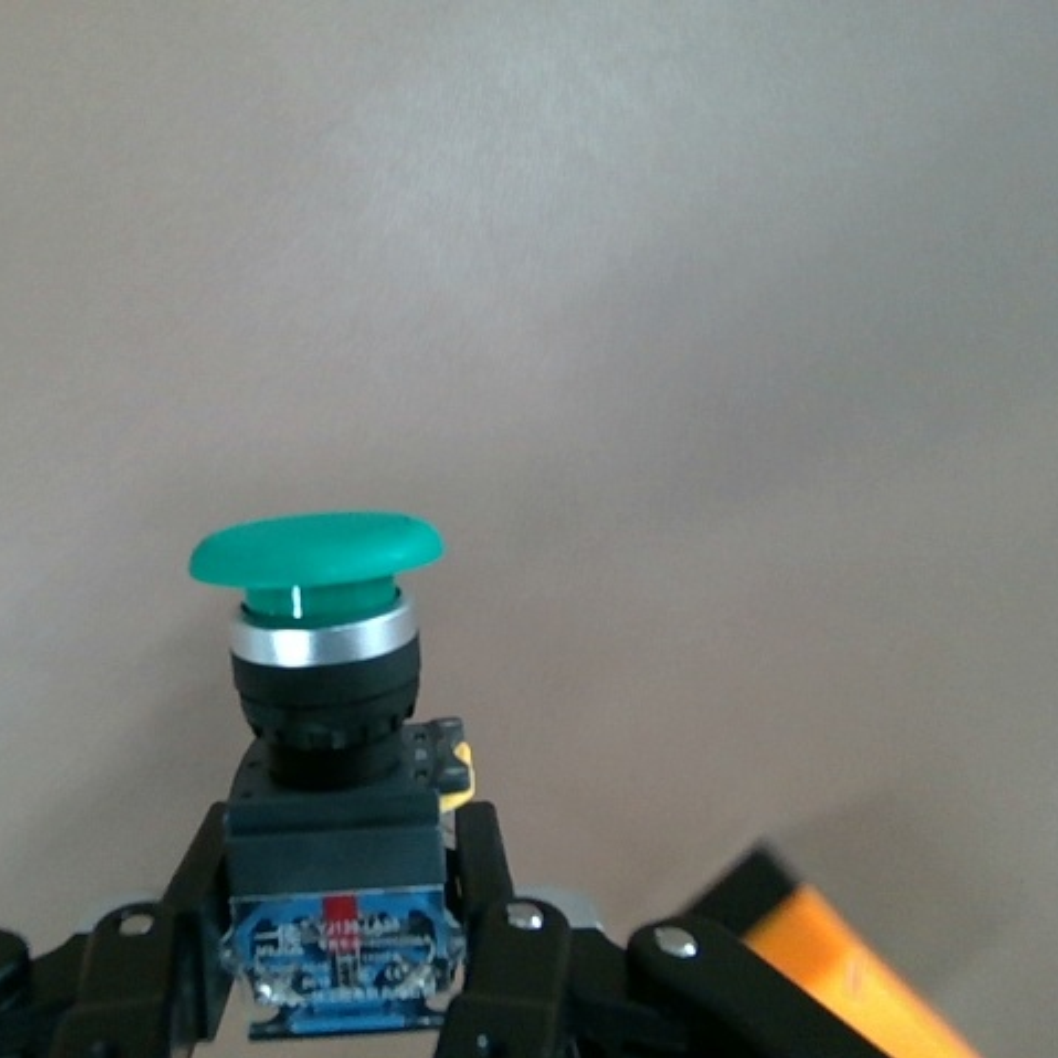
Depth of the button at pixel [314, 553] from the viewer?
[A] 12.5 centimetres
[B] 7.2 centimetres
A
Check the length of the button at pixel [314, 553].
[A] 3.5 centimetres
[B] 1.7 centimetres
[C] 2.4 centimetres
A
